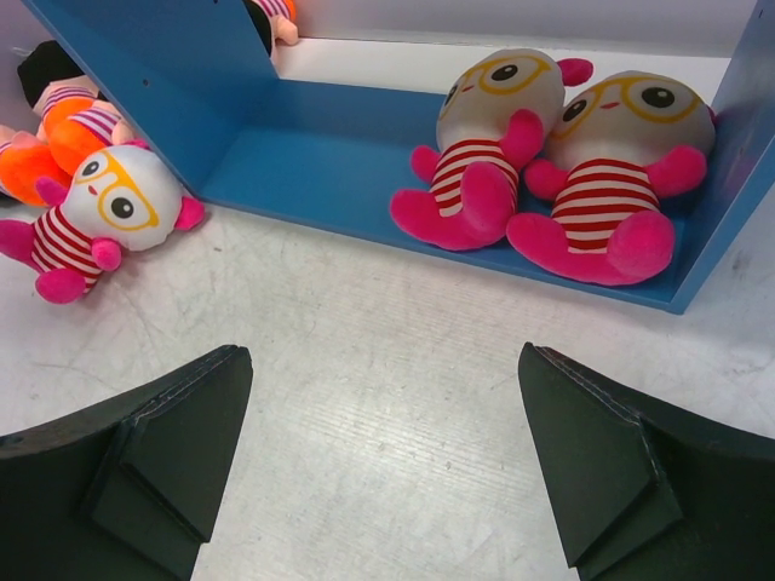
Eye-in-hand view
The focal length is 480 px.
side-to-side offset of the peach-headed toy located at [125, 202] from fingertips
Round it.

Left by 10 inches.

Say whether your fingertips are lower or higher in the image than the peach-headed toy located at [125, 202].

Lower.

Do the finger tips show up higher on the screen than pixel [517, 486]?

Yes.

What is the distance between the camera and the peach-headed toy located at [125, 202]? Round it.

19 inches.

